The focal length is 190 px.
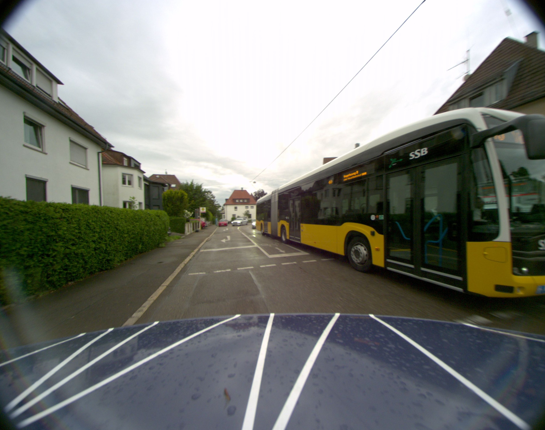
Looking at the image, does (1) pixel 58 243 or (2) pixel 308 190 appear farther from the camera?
(2) pixel 308 190

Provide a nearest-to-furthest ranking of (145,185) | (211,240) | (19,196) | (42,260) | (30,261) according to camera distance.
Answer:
(30,261) < (42,260) < (19,196) < (211,240) < (145,185)

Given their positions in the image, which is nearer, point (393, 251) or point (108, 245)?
point (393, 251)

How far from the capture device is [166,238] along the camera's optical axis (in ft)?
40.9

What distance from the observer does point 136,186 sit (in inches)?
869

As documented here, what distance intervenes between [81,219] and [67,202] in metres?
9.58

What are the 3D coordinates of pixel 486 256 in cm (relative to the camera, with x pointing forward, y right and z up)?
(275, 306, -59)

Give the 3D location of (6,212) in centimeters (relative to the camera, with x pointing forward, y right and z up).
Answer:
(338, -464, 5)

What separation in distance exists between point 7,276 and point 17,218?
101cm

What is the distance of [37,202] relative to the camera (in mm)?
9397

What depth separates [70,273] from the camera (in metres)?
4.54

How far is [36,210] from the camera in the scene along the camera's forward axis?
4001 millimetres

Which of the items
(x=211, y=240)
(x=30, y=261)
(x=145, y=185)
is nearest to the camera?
(x=30, y=261)

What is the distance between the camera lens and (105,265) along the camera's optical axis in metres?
5.93

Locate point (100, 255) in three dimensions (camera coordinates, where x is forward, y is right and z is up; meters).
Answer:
(5.60, -4.98, -1.18)

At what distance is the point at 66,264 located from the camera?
4.40m

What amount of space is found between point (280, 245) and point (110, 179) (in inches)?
808

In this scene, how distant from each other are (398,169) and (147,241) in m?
9.68

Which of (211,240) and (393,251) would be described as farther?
(211,240)

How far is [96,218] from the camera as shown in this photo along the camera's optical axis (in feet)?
17.7

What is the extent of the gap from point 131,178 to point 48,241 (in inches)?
990

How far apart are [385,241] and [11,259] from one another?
22.8ft

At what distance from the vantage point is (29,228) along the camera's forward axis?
143 inches
